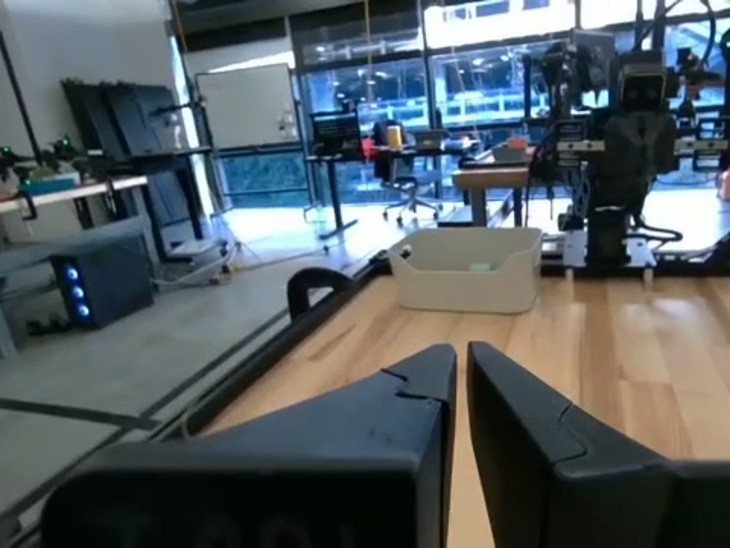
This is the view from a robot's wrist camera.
Which is at less depth: the spot at pixel 87,186 or the spot at pixel 204,127? the spot at pixel 87,186
For this photo, is the spot at pixel 98,434 or the spot at pixel 104,98 closer to the camera? the spot at pixel 98,434
Say which is nearer to the lens: the spot at pixel 517,38 or the spot at pixel 259,145. the spot at pixel 517,38
What distance is there between the spot at pixel 87,186 and the spot at pixel 98,434 (cm)? A rough figure will do. around 184 centimeters
Is the spot at pixel 177,226 less than 200 centimeters from the camera? no
How distant is the spot at pixel 517,38 from the spot at pixel 177,226 (cm)? A rough figure will do. around 314 centimeters
